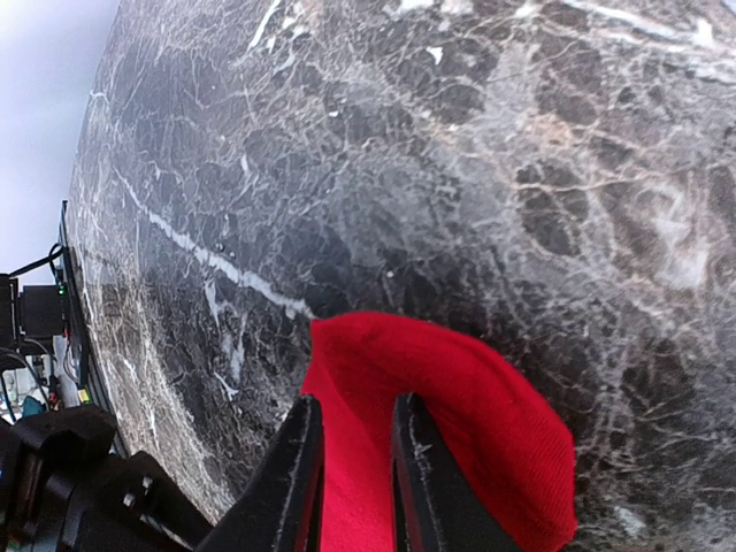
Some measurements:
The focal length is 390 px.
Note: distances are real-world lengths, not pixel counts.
Kindly provide the distance between pixel (x=591, y=531) and pixel (x=309, y=290). Roughly is fine. Spell it out.
Ninety-seven millimetres.
How far does pixel (x=591, y=531) lie from the point of view of this shot? Roughly is fine. Spell it out.
Sixty-one millimetres.
How far is pixel (x=148, y=397) from where the picture was taken? Roughly is fine. Spell it out.
Two hundred fifteen millimetres.
